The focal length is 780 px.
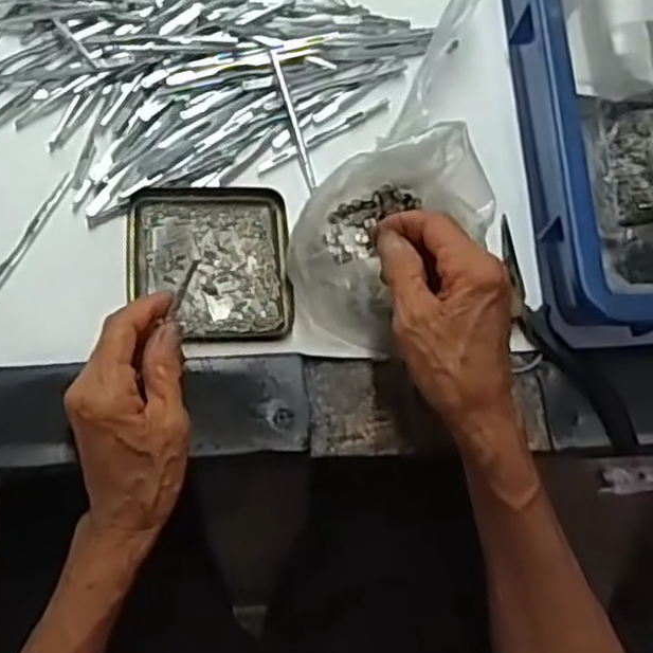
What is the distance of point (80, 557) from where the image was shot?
1.258 ft

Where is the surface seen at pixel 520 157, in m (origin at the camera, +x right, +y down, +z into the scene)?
(0.127, -0.115, 0.541)

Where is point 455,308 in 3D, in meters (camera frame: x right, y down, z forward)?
(0.059, -0.010, 0.385)

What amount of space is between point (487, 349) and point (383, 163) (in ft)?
0.450

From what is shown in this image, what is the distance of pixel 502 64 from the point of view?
0.559 metres

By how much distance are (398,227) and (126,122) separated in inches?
7.64

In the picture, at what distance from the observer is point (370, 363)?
0.477 metres

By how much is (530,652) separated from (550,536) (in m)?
0.064

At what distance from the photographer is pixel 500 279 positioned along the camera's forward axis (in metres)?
0.390

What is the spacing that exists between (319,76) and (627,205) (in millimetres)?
210

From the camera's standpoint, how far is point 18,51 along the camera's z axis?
1.615 feet

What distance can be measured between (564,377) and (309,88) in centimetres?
24.4

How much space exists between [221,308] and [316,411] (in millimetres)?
82

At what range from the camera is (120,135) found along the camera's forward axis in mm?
482

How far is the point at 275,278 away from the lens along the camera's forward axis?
1.565ft

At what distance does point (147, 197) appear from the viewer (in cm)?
47.0

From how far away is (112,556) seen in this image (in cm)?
37.7

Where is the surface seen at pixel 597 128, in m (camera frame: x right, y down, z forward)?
(0.170, -0.128, 0.522)
